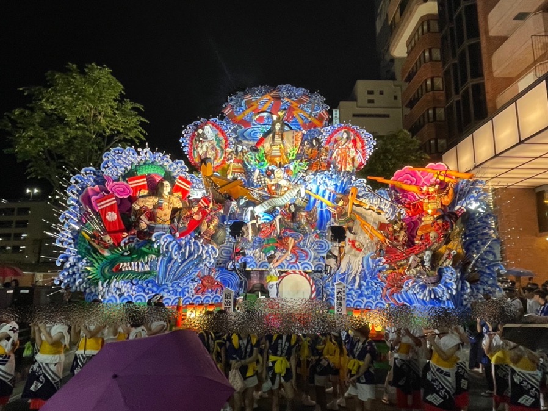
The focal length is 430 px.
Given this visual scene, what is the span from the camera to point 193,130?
1725cm

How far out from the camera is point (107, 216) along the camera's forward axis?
12.7 metres

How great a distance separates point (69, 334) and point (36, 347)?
1.68 ft

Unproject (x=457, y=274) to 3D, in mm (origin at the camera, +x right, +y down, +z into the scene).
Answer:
(4995, 1870, 11812)

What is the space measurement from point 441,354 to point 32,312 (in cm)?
564

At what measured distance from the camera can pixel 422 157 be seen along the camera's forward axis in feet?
70.9

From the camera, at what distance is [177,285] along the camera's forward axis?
13086 millimetres

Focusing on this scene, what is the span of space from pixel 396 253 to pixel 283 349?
893 centimetres

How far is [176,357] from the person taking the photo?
2.49m

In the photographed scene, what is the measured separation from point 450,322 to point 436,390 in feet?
4.45

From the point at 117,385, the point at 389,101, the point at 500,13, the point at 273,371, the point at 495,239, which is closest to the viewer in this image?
the point at 117,385

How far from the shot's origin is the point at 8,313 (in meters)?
6.21

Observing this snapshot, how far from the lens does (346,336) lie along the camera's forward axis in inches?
252

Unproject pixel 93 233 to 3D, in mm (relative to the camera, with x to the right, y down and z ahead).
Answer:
(-5211, 802, 12531)

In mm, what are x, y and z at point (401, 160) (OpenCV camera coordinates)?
(6124, -2159, 20875)

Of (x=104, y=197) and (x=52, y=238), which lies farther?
(x=52, y=238)

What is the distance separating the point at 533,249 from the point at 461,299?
642 centimetres

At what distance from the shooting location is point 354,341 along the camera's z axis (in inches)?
237

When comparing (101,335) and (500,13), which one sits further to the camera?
(500,13)

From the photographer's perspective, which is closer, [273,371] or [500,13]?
[273,371]

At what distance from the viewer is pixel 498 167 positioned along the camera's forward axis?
14.1m

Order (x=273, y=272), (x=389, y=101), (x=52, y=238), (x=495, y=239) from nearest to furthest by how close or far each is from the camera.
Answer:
1. (x=495, y=239)
2. (x=273, y=272)
3. (x=52, y=238)
4. (x=389, y=101)

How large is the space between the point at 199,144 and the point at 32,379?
1208 cm
